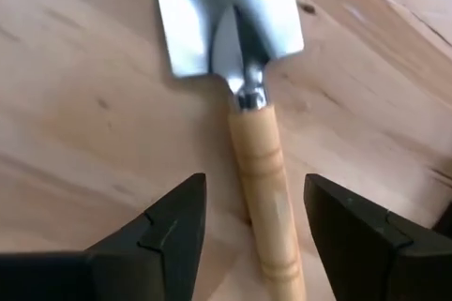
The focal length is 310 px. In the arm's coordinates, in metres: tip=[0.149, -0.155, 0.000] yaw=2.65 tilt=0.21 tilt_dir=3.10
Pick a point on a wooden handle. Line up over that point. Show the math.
Wooden handle: at (254, 127)
Where the gripper would land: (251, 168)
Gap right in the picture ≈ 0.001 m
Gap up in the picture ≈ 0.017 m
Picture right, in the arm's axes = (cos(yaw), sin(yaw)) = (cos(2.65), sin(2.65)) = (-0.882, 0.472)
Picture up, in the arm's axes = (-sin(yaw), cos(yaw)) = (-0.472, -0.882)
Move = gap right × picture right + gap up × picture up = 0.001 × (-0.882, 0.472) + 0.017 × (-0.472, -0.882) = (-0.009, -0.015) m
Goal = tip + move = (0.149, -0.155) + (-0.009, -0.015) = (0.140, -0.170) m
Length of the move = √((-0.009)² + (-0.015)²) = 0.017 m
Already lined up (within 0.02 m)? 0.017 < 0.02, so yes
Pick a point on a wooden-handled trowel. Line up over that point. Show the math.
Wooden-handled trowel: at (227, 1)
Where the gripper would land: (251, 168)
Gap right in the picture ≈ -0.010 m
Gap up in the picture ≈ 0.063 m
Picture right, in the arm's axes = (cos(yaw), sin(yaw)) = (cos(2.65), sin(2.65)) = (-0.882, 0.472)
Picture up, in the arm's axes = (-sin(yaw), cos(yaw)) = (-0.472, -0.882)
Move = gap right × picture right + gap up × picture up = -0.010 × (-0.882, 0.472) + 0.063 × (-0.472, -0.882) = (-0.021, -0.060) m
Goal = tip + move = (0.149, -0.155) + (-0.021, -0.060) = (0.128, -0.215) m
Length of the move = √((-0.021)² + (-0.060)²) = 0.064 m
Already lined up (within 0.02 m)? 0.064 ≥ 0.02, so no
